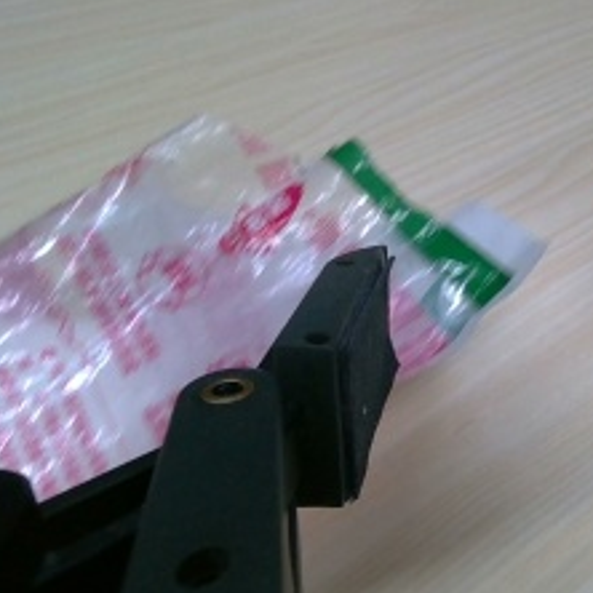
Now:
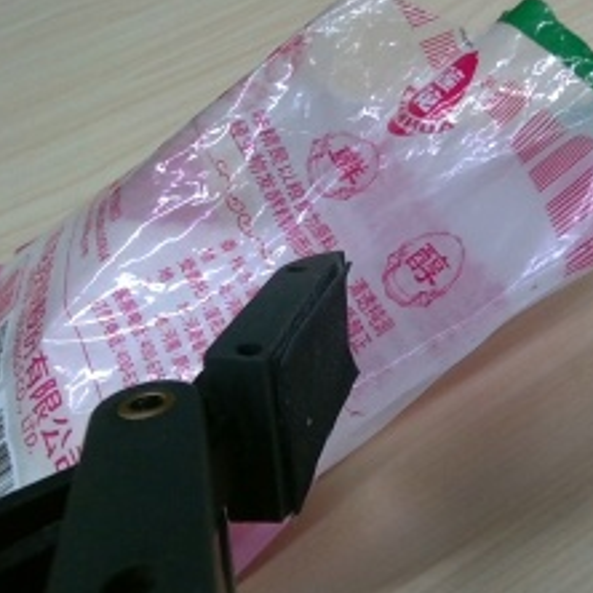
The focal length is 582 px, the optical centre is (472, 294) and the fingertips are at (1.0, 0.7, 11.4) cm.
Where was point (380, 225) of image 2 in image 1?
[204, 337]
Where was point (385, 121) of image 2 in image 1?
[217, 238]
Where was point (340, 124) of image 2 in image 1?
[174, 238]
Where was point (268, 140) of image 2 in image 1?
[98, 251]
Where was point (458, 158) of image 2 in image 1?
[278, 280]
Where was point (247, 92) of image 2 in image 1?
[79, 206]
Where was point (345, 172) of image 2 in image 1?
[175, 284]
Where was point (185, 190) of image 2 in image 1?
[3, 299]
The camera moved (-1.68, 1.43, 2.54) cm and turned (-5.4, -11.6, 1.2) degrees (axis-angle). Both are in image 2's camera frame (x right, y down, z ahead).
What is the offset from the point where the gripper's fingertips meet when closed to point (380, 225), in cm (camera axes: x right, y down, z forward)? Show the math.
Same point in image 1: (204, 337)
Lens distortion: small
Without the rotation = (204, 337) rotated by (5.4, 11.6, -1.2) degrees = (337, 285)
Shift in y = 285 - 225 = 60 px
Pixels from centre = 285 - 294 = -9 px
Depth = (focal length * move down - pixels from centre * move ahead) / shift = (582 * 1.43 - (-9) * 2.54) / 60 = (832.26 - (-22.86)) / 60 = 855.12 / 60 = 14.3 cm
Right of the camera = (x - centre x) * depth / focal length = (380 - 472) * 14.3 / 582 = -2.3 cm
Down from the camera = (y - centre y) * depth / focal length = (225 - 294) * 14.3 / 582 = -1.7 cm
From the fingertips = (right, down, depth) - fingertips = (-2.3, -1.7, 14.3) - (1.0, 0.7, 11.4) = (-3.3, -2.4, 2.9) cm
Between the fingers? no
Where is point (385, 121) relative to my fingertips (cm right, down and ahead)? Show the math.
Same point in image 1: (217, 238)
Lens distortion: small
Without the rotation = (217, 238) rotated by (5.4, 11.6, -1.2) degrees = (344, 191)
Shift in y = 191 - 121 = 70 px
Pixels from centre = 191 - 294 = -103 px
Depth = (focal length * move down - pixels from centre * move ahead) / shift = (582 * 1.43 - (-103) * 2.54) / 70 = (832.26 - (-261.62)) / 70 = 1093.88 / 70 = 15.6 cm
Right of the camera = (x - centre x) * depth / focal length = (385 - 472) * 15.6 / 582 = -2.3 cm
Down from the camera = (y - centre y) * depth / focal length = (121 - 294) * 15.6 / 582 = -4.6 cm
From the fingertips = (right, down, depth) - fingertips = (-2.3, -4.6, 15.6) - (1.0, 0.7, 11.4) = (-3.3, -5.3, 4.2) cm
Between the fingers? no
